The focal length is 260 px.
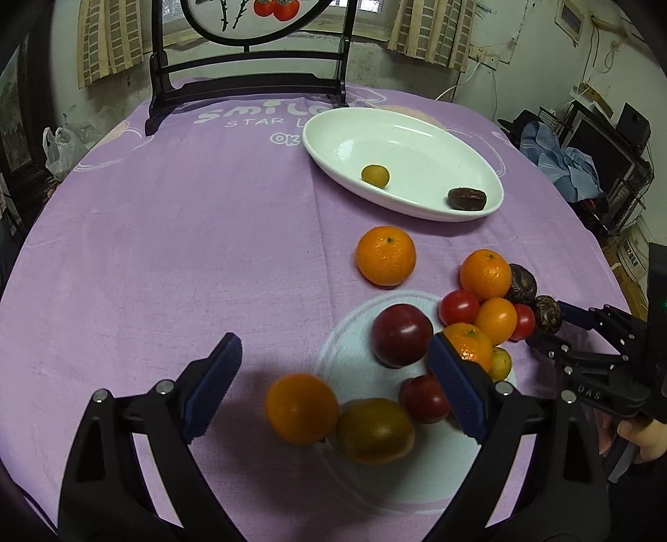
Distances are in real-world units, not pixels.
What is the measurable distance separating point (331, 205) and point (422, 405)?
18.1 centimetres

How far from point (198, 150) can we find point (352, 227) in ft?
0.730

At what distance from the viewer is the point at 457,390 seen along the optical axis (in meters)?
0.078

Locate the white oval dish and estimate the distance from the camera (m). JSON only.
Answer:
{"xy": [417, 136], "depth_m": 0.344}

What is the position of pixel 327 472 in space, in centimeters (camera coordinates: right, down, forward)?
(-0.3, 11.5, 10.8)

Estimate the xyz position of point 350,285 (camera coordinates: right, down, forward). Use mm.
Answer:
(12, 15, 185)

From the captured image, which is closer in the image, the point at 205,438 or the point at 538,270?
the point at 205,438

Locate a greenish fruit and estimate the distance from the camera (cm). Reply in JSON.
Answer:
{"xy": [375, 430], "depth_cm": 10.1}

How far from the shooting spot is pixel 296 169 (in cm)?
25.9

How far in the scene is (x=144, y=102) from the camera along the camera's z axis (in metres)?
0.395

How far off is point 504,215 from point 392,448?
0.300 meters

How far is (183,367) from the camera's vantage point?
0.131 meters

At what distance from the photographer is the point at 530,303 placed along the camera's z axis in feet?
0.593

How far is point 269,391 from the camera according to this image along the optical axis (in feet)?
0.377

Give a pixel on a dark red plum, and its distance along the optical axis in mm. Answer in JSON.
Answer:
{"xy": [402, 333], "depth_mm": 135}

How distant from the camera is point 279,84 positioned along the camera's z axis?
0.368 metres

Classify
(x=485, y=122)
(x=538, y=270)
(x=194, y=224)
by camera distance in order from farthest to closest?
(x=485, y=122) > (x=538, y=270) > (x=194, y=224)

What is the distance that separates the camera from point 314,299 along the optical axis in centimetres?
17.4

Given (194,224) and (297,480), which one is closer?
(297,480)

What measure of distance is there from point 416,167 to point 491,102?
117.3cm
